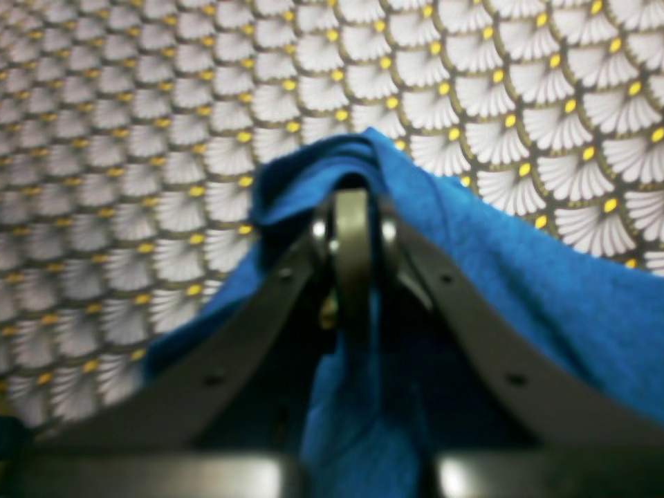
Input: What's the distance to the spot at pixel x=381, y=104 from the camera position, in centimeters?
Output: It's roughly 19.8 cm from the lens.
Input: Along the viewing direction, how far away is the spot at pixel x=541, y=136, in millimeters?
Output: It's roughly 169 mm from the lens.
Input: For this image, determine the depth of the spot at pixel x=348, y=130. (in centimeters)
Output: Close to 19.8 cm.
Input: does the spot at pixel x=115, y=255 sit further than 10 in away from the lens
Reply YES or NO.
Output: NO
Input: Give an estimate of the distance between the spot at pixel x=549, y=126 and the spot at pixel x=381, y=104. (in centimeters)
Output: approx 8.4 cm
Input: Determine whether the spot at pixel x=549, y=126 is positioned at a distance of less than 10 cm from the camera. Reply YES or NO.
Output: NO
